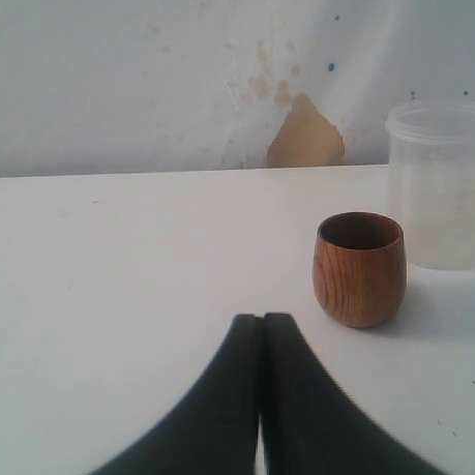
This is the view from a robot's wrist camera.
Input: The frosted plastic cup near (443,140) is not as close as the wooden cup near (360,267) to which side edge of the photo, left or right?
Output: left
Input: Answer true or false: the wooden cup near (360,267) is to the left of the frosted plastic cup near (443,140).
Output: true
